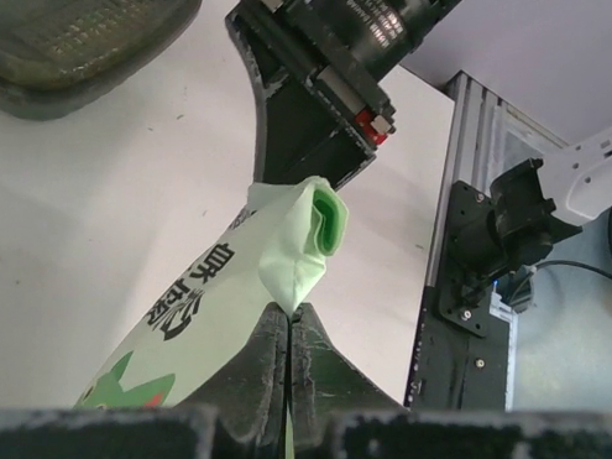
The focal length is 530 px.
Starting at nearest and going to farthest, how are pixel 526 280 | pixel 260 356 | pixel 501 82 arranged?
pixel 260 356, pixel 526 280, pixel 501 82

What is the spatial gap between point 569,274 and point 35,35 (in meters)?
0.681

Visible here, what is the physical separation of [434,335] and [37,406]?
0.383 metres

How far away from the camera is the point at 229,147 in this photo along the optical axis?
0.554 meters

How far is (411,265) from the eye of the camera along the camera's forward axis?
599mm

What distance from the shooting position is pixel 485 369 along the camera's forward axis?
57.4 cm

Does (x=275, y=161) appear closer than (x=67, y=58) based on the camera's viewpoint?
Yes

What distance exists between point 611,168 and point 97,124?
463 mm

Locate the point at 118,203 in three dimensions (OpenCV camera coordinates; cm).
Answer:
(-16.8, -2.3, 47.1)

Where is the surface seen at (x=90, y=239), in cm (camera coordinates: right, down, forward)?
(-18.2, 0.9, 44.5)

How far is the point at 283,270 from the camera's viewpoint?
150 millimetres

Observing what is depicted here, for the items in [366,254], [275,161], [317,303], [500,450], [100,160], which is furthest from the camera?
[366,254]

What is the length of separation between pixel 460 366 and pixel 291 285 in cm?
46.8

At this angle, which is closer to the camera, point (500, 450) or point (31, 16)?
point (500, 450)

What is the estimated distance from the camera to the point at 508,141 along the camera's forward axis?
788mm

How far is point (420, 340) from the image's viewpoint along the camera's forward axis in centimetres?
55.6

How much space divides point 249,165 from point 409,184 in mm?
212

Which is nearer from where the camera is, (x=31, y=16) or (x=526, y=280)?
(x=31, y=16)

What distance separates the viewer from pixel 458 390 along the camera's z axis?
54.8 centimetres

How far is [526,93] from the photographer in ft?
2.674

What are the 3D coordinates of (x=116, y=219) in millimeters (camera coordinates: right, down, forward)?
(-166, -8, 463)

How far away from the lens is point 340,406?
0.078 m
